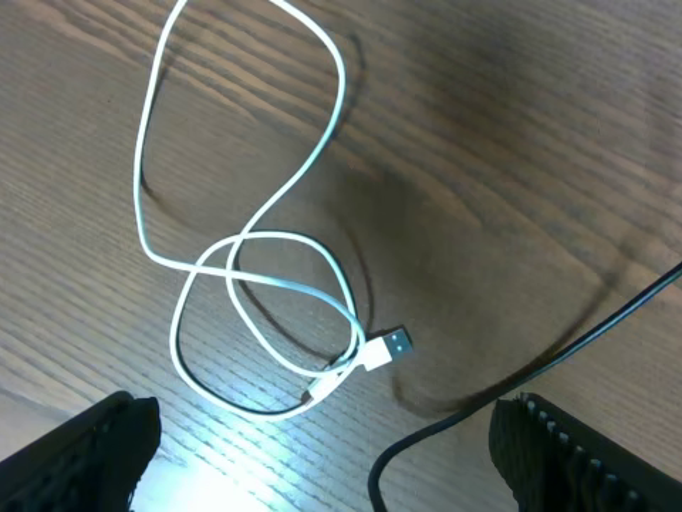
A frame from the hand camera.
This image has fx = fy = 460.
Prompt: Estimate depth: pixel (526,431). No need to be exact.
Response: Pixel (526,431) sits about 0.09 m away.

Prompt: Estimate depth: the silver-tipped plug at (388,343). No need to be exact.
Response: The silver-tipped plug at (388,343) sits about 0.24 m away.

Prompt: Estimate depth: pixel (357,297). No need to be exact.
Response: Pixel (357,297) sits about 0.25 m away.

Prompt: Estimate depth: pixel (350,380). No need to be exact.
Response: Pixel (350,380) sits about 0.24 m away.

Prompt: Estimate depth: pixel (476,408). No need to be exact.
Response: Pixel (476,408) sits about 0.24 m away.

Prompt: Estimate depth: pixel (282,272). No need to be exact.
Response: Pixel (282,272) sits about 0.25 m away.

